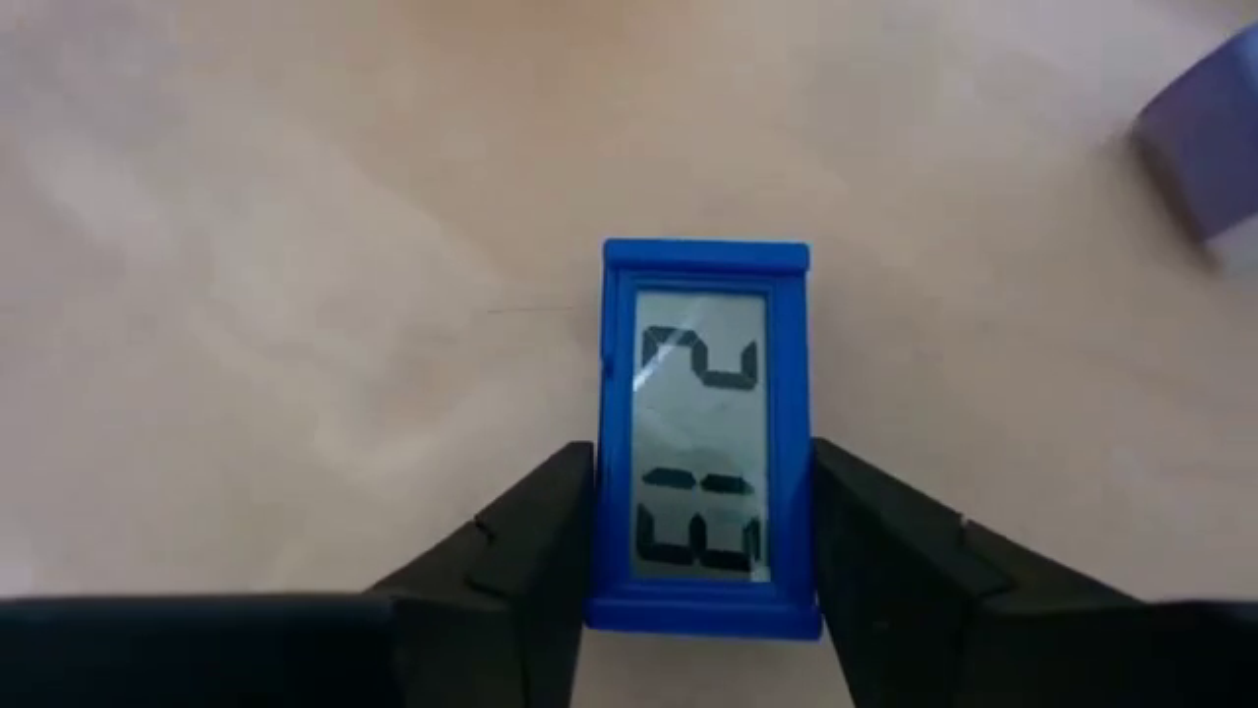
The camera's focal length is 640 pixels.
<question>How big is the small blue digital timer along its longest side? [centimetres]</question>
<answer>5.9 cm</answer>
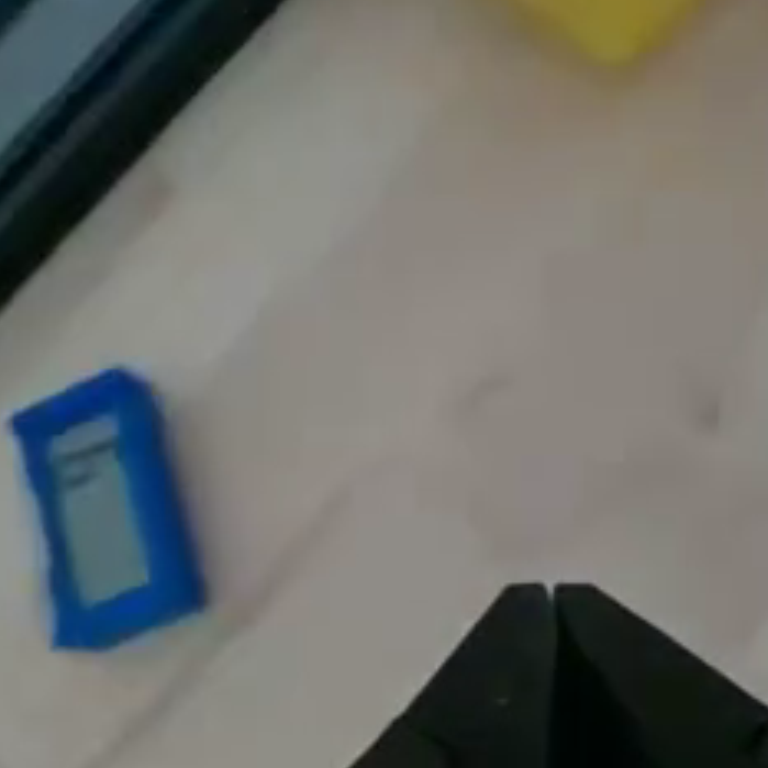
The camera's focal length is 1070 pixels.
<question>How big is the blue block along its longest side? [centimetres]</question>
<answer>6.3 cm</answer>
